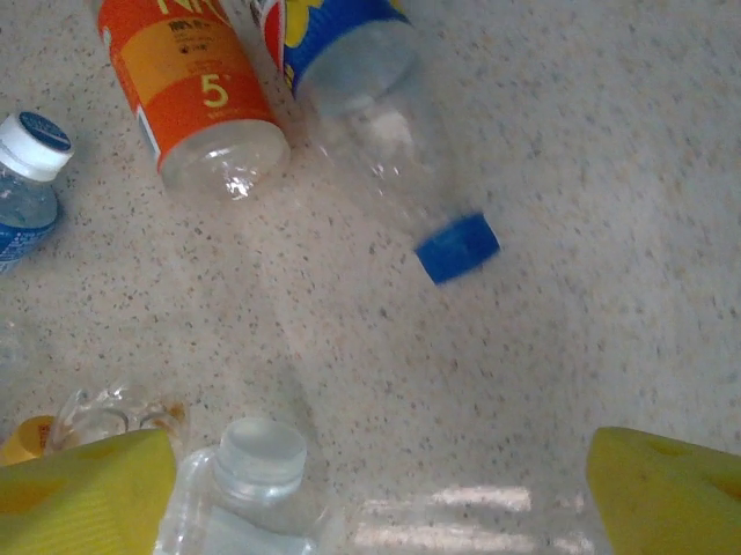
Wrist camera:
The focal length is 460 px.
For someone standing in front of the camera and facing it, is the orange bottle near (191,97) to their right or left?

right

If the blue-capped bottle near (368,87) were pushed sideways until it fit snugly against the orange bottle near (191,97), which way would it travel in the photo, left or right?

left

